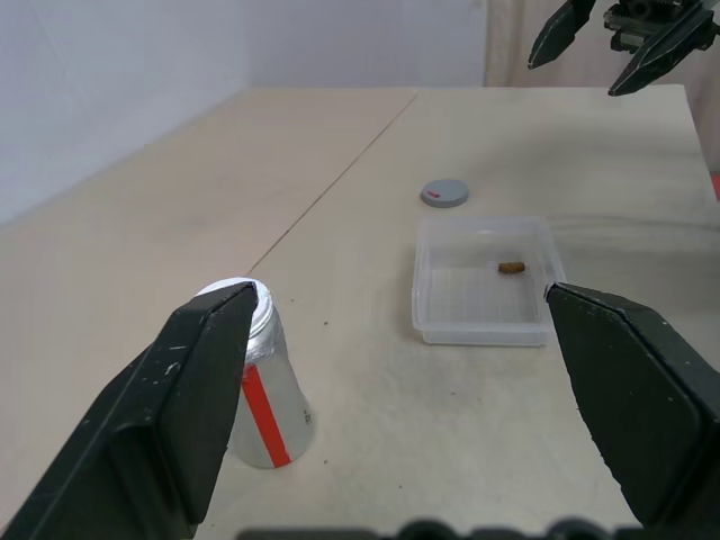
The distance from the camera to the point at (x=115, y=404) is 6.1 cm.
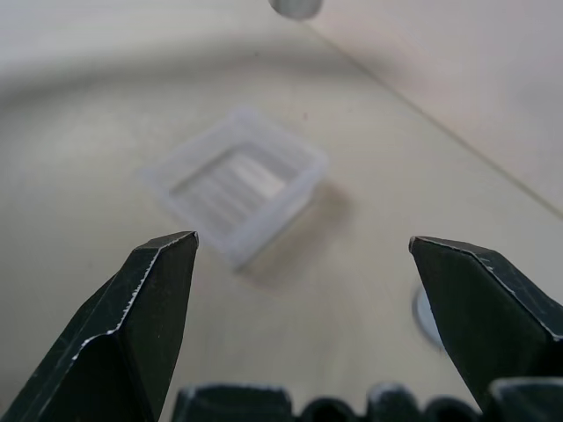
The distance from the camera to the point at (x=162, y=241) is 8.6 cm.
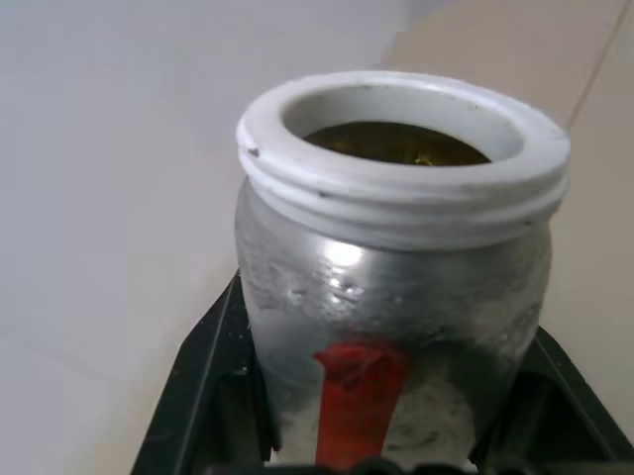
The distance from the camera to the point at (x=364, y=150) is 6.9 cm.
